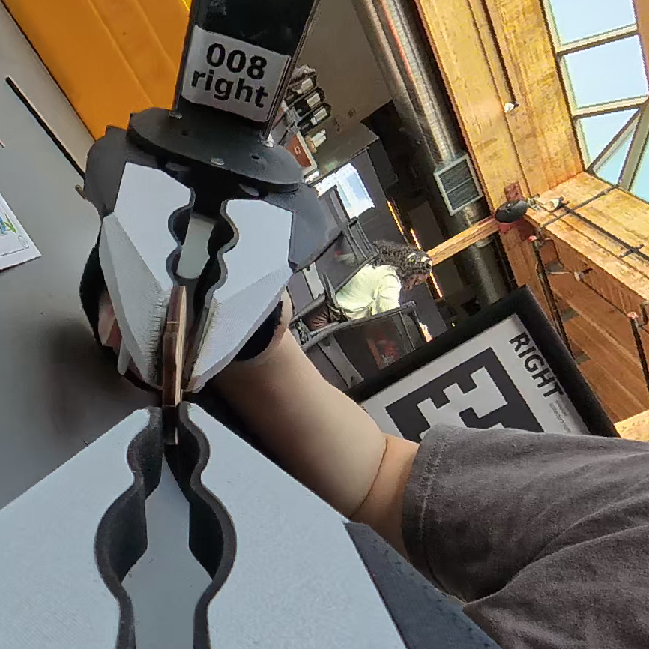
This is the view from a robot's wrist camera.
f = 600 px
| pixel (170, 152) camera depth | 9 in |
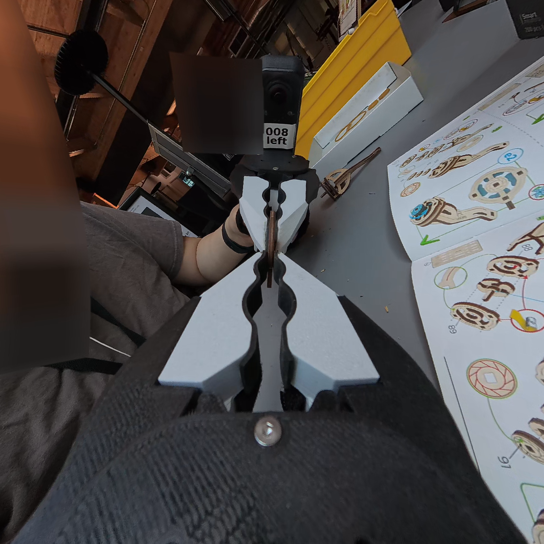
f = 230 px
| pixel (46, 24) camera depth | 110 in |
